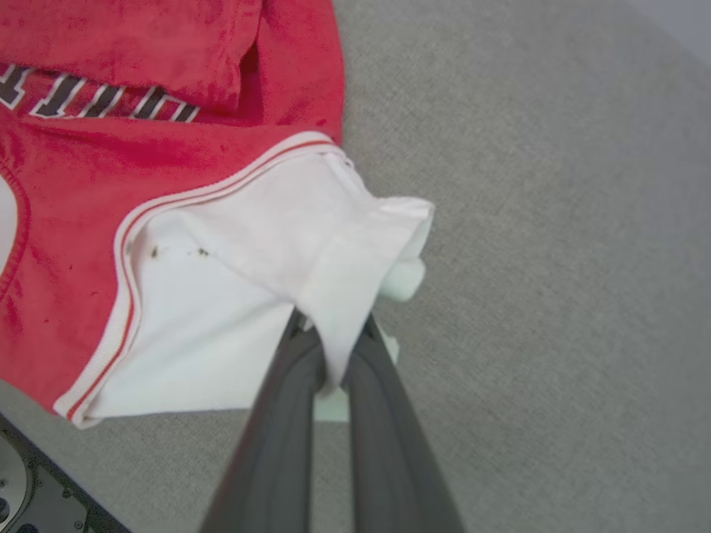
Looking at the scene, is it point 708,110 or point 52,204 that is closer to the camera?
point 52,204

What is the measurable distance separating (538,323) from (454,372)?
0.057 metres

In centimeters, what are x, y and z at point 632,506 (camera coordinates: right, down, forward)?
(15.4, 13.4, 20.7)

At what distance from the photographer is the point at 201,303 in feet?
0.484

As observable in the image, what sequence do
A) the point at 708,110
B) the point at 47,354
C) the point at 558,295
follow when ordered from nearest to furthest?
the point at 47,354
the point at 558,295
the point at 708,110

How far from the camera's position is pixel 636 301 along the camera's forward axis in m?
0.226

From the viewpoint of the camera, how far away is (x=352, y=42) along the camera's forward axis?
220 mm

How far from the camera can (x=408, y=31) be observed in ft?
0.753

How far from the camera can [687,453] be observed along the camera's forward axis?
21.8 cm

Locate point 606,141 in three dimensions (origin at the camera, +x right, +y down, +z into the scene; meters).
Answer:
(0.162, -0.081, 0.243)

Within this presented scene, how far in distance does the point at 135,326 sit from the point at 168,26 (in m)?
0.148

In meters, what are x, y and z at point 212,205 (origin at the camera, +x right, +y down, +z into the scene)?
(-0.063, -0.027, 0.156)

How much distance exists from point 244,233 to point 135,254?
54mm

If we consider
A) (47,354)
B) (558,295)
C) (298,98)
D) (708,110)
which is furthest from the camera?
(708,110)

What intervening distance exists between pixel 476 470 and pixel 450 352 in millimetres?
63

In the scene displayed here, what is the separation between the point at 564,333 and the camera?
21.4 centimetres

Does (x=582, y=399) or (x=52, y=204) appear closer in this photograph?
(x=52, y=204)

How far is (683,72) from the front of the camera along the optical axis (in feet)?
0.924

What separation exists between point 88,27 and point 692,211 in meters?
0.369

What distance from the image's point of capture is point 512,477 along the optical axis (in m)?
0.197

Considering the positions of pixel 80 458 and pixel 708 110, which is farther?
pixel 708 110

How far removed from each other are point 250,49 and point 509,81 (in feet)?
0.529

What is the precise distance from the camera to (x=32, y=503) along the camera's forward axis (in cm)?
32.8
